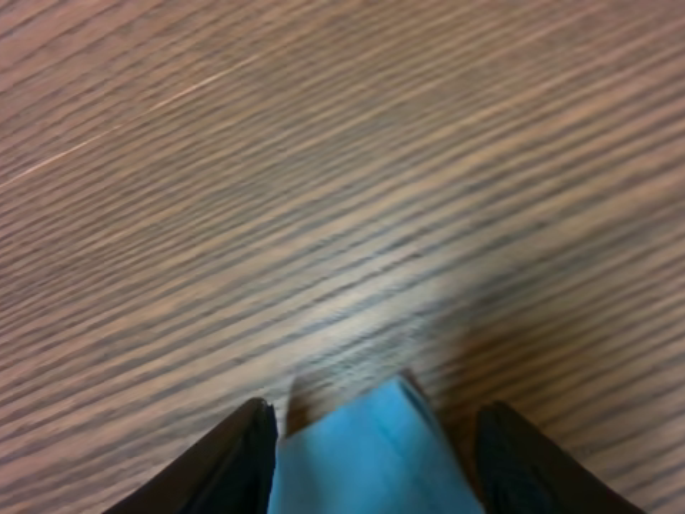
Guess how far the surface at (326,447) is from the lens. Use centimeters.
About 10.8 centimeters.
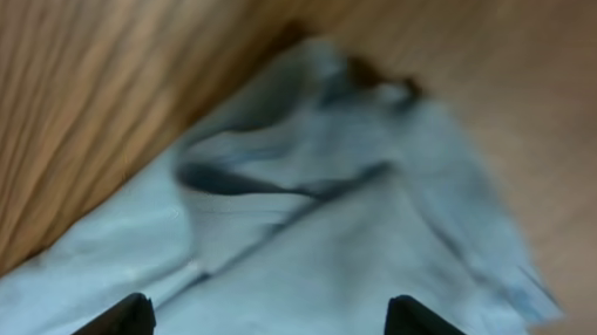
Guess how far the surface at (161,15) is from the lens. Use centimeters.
About 11.8 centimeters.
